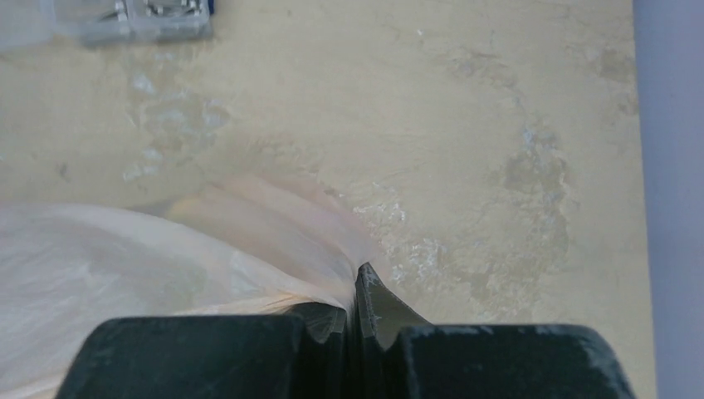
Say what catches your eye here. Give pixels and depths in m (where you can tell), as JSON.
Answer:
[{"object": "film", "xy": [124, 258]}, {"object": "box", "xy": [133, 21], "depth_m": 0.350}]

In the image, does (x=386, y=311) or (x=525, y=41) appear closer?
(x=386, y=311)

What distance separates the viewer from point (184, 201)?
0.34 m

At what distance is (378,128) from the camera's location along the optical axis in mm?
387

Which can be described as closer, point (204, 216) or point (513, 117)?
point (204, 216)

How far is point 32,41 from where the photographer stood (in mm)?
340

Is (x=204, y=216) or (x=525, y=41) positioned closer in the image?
(x=204, y=216)

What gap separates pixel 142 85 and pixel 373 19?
0.827ft

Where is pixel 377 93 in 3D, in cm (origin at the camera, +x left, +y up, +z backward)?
(-2.0, 12.1, -39.2)

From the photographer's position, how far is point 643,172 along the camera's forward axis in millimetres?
444

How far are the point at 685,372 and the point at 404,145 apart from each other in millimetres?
395

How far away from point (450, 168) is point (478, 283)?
0.13 metres

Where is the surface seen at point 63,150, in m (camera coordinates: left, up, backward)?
(0.277, 0.051, -0.334)

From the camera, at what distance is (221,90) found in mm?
365

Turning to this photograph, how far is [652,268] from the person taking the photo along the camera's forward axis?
42.5 centimetres

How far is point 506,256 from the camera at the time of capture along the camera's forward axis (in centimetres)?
39.2

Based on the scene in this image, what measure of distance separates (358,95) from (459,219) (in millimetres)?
173

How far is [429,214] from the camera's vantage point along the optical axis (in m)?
0.38
